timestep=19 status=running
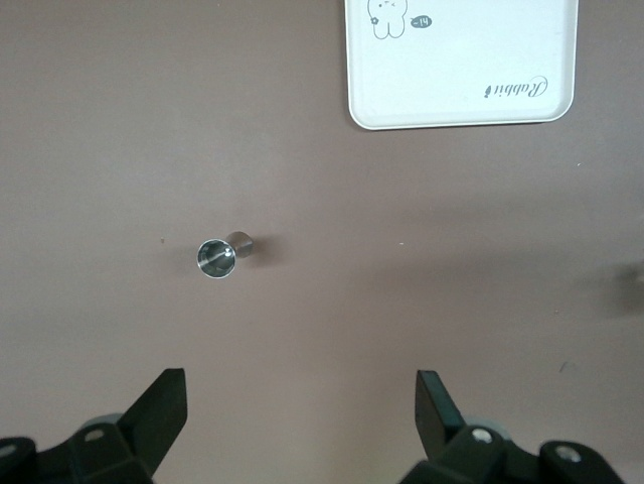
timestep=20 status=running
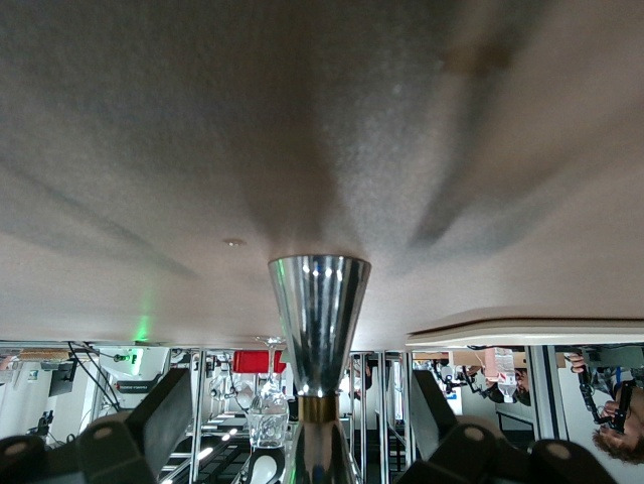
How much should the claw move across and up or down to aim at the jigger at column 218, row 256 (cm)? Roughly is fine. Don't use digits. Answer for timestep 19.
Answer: twelve centimetres left, two centimetres up
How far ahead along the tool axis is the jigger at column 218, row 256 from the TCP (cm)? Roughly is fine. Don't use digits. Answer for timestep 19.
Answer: thirty-two centimetres
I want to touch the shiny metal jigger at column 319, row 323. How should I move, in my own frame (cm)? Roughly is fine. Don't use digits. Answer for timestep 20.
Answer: one centimetre right, four centimetres up, two centimetres back
